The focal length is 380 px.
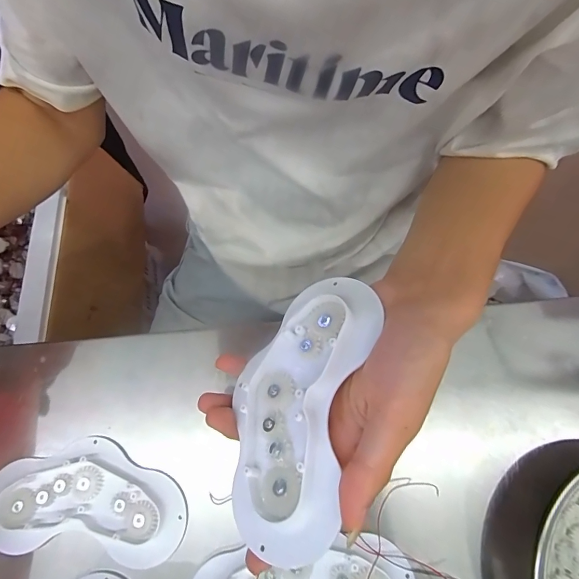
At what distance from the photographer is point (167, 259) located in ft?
3.442

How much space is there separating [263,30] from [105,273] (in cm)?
48.3

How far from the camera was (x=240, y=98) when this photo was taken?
0.289 m

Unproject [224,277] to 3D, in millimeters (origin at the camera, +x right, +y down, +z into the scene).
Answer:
(-81, -14, 456)

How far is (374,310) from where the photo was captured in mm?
221

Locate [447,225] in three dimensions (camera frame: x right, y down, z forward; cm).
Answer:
(10.9, -4.5, 28.2)

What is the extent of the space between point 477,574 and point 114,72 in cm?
46.6

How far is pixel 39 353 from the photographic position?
12.00 inches

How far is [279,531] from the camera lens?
0.184 meters

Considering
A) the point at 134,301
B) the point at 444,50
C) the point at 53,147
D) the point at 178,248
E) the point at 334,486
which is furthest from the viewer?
the point at 178,248

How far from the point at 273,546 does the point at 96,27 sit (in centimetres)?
32.9

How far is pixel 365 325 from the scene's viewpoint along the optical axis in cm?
21.9

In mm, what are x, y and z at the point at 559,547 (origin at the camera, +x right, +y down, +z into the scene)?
(179, 174, 275)

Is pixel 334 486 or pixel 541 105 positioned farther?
pixel 541 105

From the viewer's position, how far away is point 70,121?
314mm

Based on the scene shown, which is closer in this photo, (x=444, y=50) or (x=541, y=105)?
(x=444, y=50)

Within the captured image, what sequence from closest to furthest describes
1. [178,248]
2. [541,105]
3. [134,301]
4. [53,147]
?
[541,105] → [53,147] → [134,301] → [178,248]

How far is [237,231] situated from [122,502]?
0.281 m

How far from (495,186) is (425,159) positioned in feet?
0.295

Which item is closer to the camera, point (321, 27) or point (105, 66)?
point (321, 27)

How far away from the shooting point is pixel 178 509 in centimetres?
26.9

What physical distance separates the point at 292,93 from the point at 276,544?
0.898ft

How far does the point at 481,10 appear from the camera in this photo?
0.678 feet
